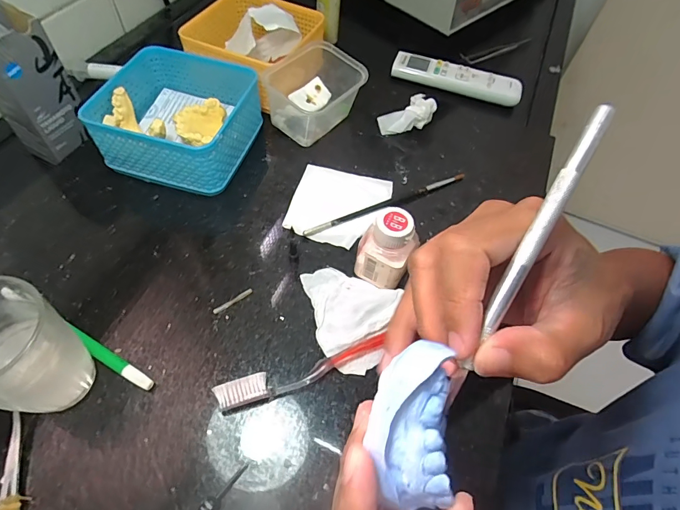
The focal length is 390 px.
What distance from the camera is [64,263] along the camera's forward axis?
1.103 feet

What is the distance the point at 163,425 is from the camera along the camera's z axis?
276 millimetres

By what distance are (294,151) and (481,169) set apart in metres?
0.21

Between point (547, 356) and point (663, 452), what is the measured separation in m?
0.15

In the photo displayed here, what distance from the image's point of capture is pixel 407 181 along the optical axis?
1.384ft

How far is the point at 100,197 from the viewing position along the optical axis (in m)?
0.38

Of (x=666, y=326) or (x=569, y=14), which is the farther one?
(x=569, y=14)

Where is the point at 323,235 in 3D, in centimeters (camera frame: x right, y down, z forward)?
(-1.6, -1.8, 36.7)

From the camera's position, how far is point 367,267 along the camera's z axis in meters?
0.33

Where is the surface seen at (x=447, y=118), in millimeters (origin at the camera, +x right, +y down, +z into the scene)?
(132, -167, 481)

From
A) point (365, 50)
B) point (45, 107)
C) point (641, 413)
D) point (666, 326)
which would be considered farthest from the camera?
point (365, 50)

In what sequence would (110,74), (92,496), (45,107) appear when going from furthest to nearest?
(110,74)
(45,107)
(92,496)

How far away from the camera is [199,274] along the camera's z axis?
343mm

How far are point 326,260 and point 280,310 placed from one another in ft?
0.21

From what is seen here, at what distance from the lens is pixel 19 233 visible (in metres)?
0.34

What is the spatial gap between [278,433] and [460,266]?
0.20 metres

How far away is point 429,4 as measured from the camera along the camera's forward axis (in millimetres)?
818

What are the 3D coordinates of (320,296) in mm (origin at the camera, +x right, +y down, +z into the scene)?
(-17, 35, 336)

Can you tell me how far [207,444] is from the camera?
271 millimetres

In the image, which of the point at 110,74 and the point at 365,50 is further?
the point at 365,50

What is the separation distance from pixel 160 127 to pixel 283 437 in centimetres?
29.3

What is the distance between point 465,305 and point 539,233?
4.1 cm

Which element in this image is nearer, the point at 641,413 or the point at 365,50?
the point at 641,413
